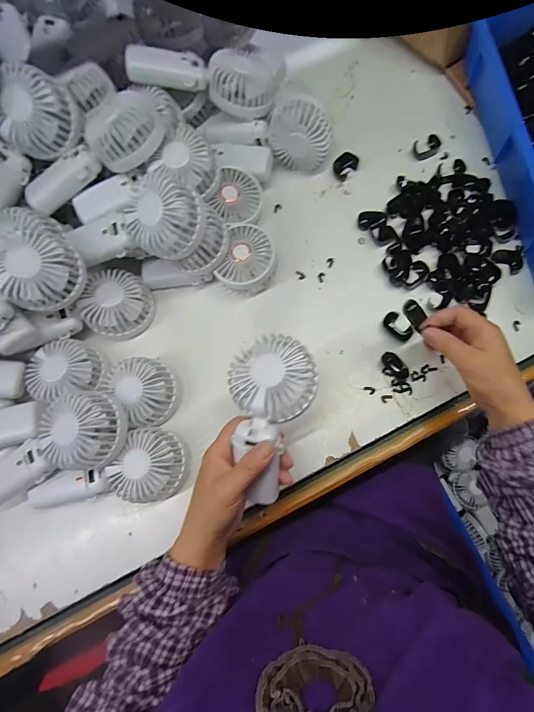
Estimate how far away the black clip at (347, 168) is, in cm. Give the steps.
Opposite edges: (334, 177), (358, 157)
Physical span ≈ 4.6 cm
Span in the image = √((358 - 334)² + (177 - 157)²) = 31 px
Focal length ≈ 350 px
Distance = focal length · physical span / span in the image = 350 · 4.6 / 31 = 51.9 cm
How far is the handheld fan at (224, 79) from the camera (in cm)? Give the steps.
Opposite edges: (125, 70), (285, 74)
Physical span ≈ 21.3 cm
Span in the image = √((285 - 125)² + (74 - 70)²) = 160 px
Distance = focal length · physical span / span in the image = 350 · 21.3 / 160 = 46.6 cm
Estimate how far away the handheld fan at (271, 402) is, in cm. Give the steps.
Opposite edges: (271, 333), (271, 504)
Physical span ≈ 16.5 cm
Span in the image = 504 - 333 = 171 px
Distance = focal length · physical span / span in the image = 350 · 16.5 / 171 = 33.8 cm
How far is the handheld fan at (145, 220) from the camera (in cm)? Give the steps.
Opposite edges: (68, 234), (203, 234)
Physical span ≈ 15.7 cm
Span in the image = 203 - 68 = 135 px
Distance = focal length · physical span / span in the image = 350 · 15.7 / 135 = 40.7 cm
